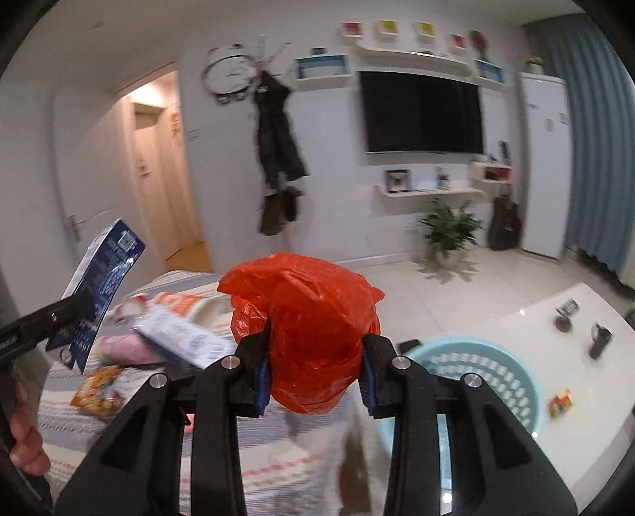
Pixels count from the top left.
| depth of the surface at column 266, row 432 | 20.9 cm |
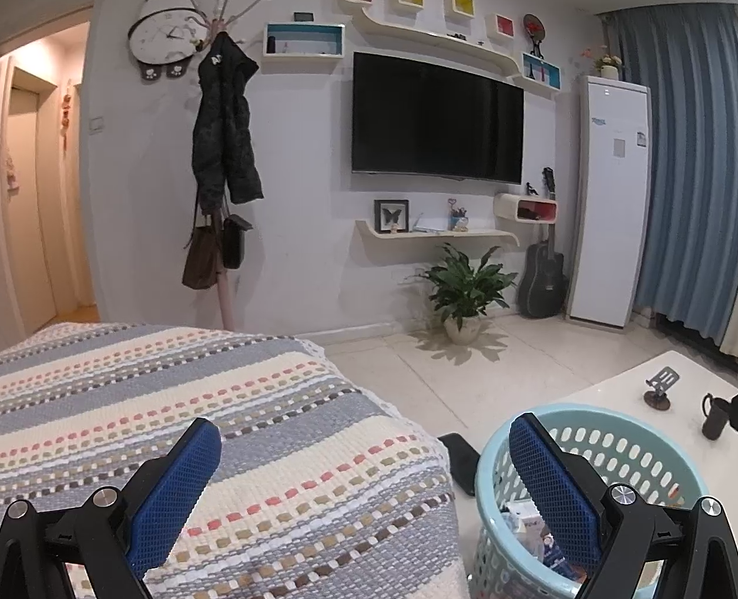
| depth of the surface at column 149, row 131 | 133.0 cm |
